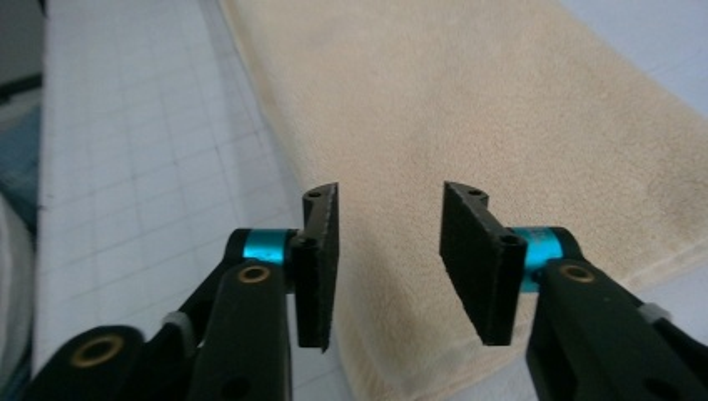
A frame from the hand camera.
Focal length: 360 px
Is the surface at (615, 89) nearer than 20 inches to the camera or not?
Yes

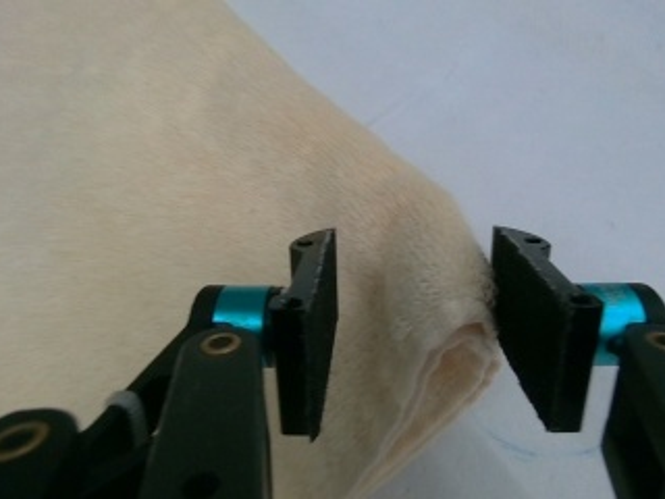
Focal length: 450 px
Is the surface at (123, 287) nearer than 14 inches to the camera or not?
Yes

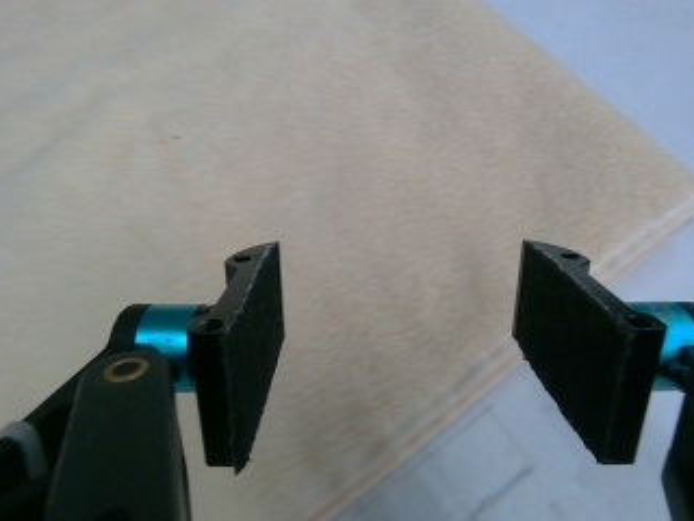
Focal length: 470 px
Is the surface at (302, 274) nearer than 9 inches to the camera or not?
Yes

